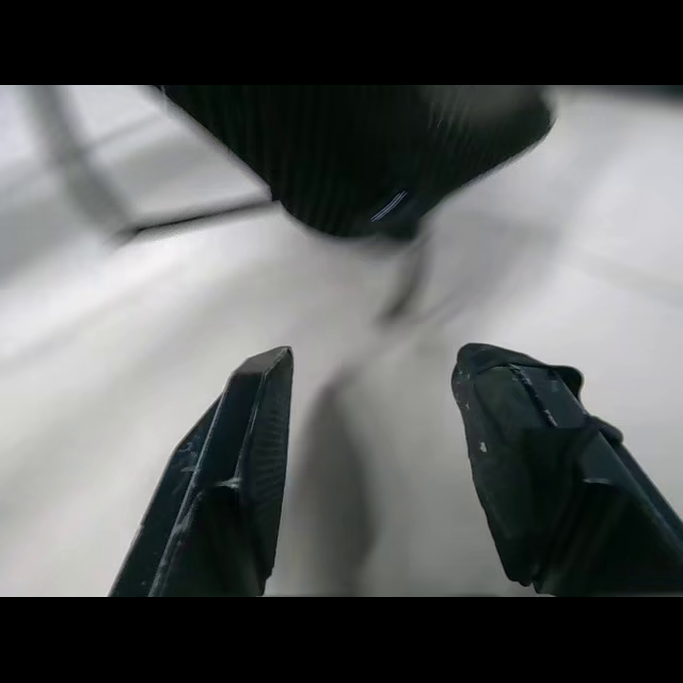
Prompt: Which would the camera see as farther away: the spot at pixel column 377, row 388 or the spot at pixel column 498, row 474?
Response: spot at pixel column 377, row 388

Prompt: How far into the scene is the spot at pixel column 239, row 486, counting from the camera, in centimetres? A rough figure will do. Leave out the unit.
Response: 6

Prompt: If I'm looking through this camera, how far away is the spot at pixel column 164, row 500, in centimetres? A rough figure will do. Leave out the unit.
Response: 6

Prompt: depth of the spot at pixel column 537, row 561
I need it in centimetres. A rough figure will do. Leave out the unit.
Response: 7

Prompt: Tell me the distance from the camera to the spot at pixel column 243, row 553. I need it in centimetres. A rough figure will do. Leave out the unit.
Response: 6

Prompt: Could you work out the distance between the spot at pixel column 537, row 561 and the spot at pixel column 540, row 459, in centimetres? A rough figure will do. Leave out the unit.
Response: 2

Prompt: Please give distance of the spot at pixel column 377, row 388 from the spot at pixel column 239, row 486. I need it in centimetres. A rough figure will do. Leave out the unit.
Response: 6

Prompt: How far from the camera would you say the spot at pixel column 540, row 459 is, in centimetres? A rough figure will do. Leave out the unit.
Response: 6

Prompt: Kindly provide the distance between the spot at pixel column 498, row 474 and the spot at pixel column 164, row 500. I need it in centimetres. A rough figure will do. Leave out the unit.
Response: 5

